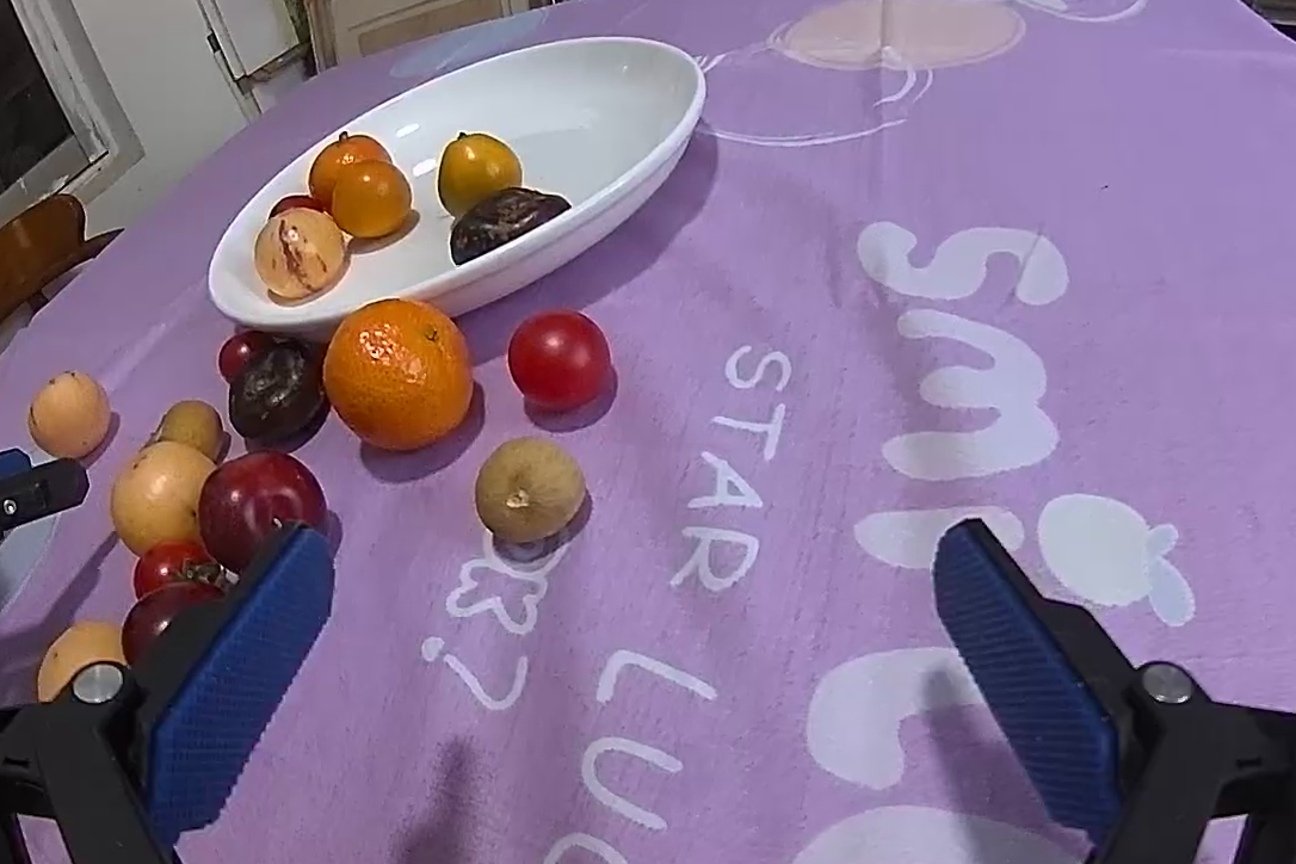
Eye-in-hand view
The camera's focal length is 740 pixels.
[request] If we want the small beige fruit located at (526, 483) and the small tan fruit located at (189, 424) less likely to touch, which way should the small beige fruit located at (526, 483) be nudged sideways in the picture, right or left?
Options: right | left
[reply] right
[request] Which way should I slide the crop box to centre the yellow-orange tomato located at (375, 192), right or left?
Options: right | left
[reply] left
[request] Measured horizontally, which is nearer the left border of the photo: the small tan fruit located at (189, 424) or the small beige fruit located at (526, 483)?
Options: the small tan fruit | the small beige fruit
[reply] the small tan fruit
